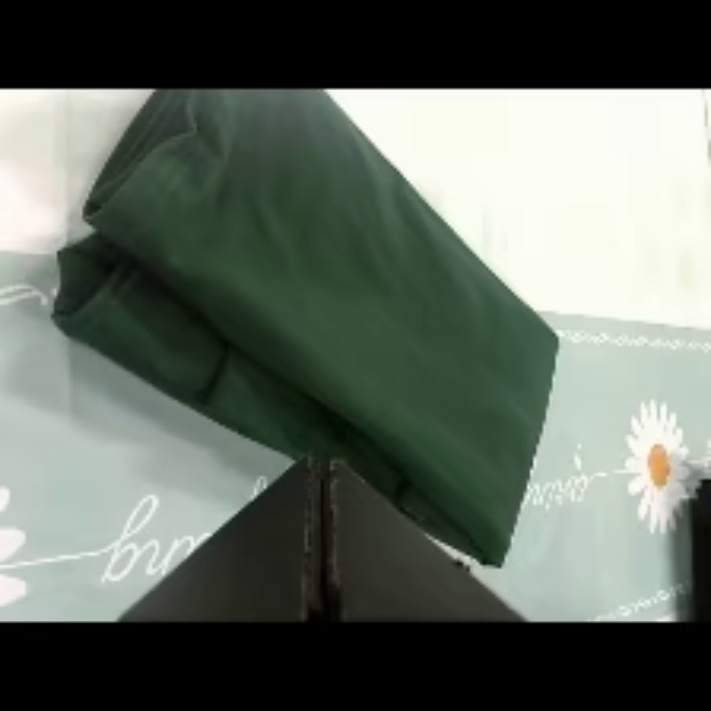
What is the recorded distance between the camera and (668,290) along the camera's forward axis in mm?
731

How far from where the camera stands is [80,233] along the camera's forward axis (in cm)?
34.9

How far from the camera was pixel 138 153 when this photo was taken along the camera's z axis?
0.358 meters

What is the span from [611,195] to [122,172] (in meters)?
0.479

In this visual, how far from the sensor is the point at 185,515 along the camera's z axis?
36.9 cm

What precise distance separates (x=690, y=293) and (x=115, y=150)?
0.610 meters

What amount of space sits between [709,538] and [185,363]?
0.563m

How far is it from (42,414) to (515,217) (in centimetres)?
38.7

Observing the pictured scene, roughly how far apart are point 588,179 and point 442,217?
204 millimetres

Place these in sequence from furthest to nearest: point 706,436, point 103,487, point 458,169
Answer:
point 706,436, point 458,169, point 103,487

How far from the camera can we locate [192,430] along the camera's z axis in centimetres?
37.6

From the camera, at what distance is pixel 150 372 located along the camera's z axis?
34.8 cm

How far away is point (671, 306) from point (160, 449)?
55.7cm

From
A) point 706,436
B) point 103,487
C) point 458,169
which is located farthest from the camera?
point 706,436

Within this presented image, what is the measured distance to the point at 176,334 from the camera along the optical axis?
0.350 metres

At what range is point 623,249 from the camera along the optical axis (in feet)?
2.239

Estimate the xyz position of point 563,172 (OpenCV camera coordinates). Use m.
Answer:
(0.191, -0.161, 0.628)

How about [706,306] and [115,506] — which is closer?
[115,506]

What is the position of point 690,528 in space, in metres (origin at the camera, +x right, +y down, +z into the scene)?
(0.334, 0.150, 0.710)

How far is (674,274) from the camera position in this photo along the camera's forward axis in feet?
2.441

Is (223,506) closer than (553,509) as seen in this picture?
Yes

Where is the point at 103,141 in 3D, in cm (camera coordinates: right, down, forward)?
(-10.8, -10.7, 36.1)

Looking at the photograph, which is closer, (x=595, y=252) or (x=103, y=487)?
(x=103, y=487)
